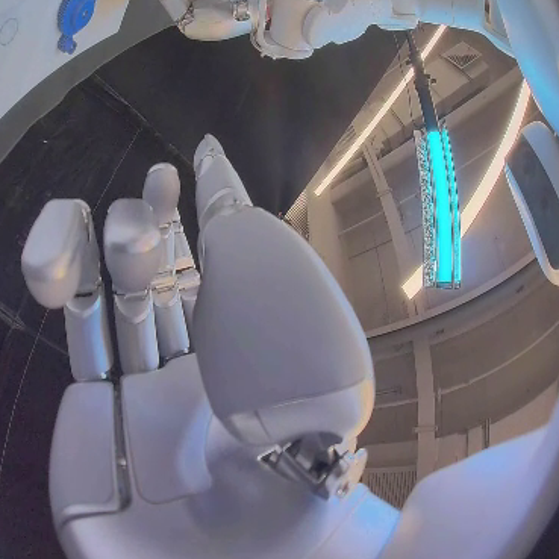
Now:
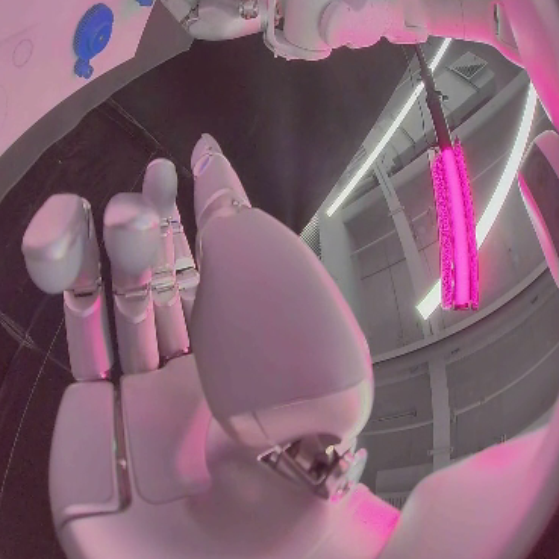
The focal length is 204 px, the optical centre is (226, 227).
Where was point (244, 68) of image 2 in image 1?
[232, 45]
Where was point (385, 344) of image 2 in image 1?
[371, 322]
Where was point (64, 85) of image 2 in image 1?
[48, 61]
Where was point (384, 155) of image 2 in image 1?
[373, 137]
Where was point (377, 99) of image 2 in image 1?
[367, 80]
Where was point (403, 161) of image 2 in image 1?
[392, 144]
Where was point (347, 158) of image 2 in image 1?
[335, 137]
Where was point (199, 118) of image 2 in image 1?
[185, 96]
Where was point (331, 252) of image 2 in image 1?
[318, 231]
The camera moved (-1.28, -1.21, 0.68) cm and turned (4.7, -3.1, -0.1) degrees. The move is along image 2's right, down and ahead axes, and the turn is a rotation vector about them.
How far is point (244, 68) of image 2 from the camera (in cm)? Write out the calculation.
Match in image 1: (232, 45)
Lens distortion: too large to triangulate
Depth by eye: about 89.3 cm
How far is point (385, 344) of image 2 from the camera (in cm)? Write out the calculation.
Match in image 1: (371, 322)
Lens distortion: too large to triangulate
Depth by eye: about 183.2 cm
